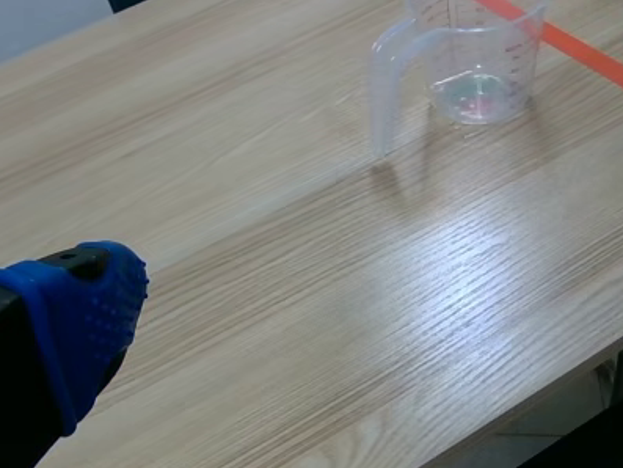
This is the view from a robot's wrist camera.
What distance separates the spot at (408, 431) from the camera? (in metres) About 0.304 metres
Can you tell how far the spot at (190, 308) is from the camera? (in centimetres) About 38.6 centimetres
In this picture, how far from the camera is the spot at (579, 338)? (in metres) About 0.315 metres
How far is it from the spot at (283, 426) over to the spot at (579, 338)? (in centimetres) About 16.2 centimetres
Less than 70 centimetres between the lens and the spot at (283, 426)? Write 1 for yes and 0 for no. 1
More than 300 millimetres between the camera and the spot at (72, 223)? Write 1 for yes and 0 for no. 1
